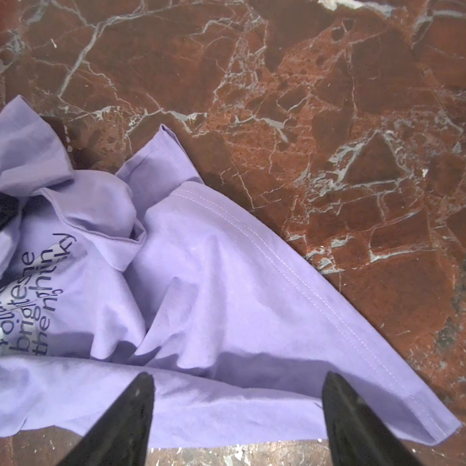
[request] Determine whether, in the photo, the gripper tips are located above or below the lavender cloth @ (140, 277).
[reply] Below
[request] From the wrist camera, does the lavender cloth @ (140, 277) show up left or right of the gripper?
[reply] Left
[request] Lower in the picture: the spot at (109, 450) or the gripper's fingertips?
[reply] The spot at (109, 450)
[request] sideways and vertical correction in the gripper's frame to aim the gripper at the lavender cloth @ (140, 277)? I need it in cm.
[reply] 8.1 centimetres to the left / 4.8 centimetres down
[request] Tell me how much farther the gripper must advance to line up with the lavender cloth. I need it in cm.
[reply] 13.0 centimetres
